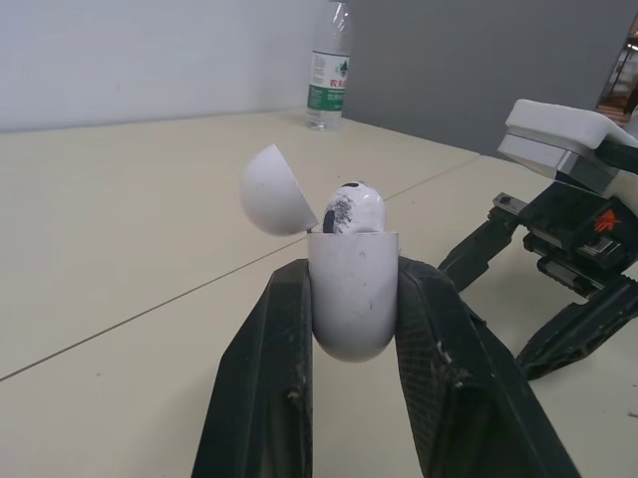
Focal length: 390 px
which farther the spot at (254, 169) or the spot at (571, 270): the spot at (571, 270)
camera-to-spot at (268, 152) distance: 89 mm
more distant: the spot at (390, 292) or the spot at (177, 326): the spot at (177, 326)
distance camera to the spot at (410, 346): 73 mm
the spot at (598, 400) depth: 195 mm
